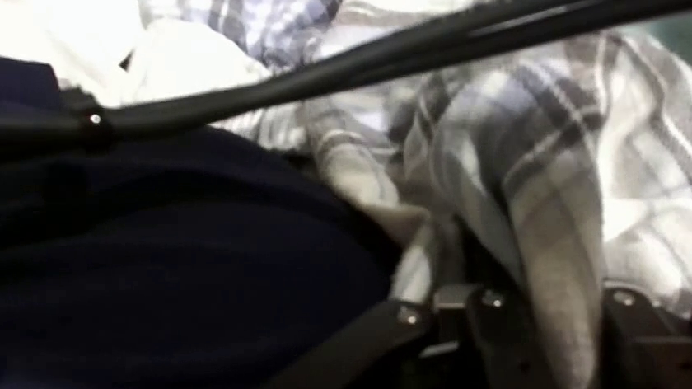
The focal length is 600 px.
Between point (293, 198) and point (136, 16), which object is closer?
point (293, 198)

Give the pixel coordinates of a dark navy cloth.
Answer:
(135,292)

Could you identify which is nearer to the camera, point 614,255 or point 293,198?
point 614,255

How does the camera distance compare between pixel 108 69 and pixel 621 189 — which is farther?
pixel 108 69

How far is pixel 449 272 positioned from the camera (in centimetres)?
15.1

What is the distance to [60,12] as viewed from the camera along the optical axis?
9.50 inches

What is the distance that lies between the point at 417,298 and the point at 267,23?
0.130 m

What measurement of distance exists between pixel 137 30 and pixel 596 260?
195 mm

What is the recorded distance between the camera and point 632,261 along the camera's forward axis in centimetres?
13.8

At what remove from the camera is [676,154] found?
147 millimetres

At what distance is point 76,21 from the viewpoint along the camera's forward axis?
0.792 ft

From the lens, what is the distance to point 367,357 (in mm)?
107

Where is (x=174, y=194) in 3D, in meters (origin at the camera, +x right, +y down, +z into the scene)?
(-0.043, 0.000, 0.159)

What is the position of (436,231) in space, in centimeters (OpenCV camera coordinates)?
(2.3, 0.9, 15.4)

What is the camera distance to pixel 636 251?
0.456 ft

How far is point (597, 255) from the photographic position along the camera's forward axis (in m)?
0.122

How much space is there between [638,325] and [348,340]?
0.186 ft

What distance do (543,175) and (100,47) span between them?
0.178m
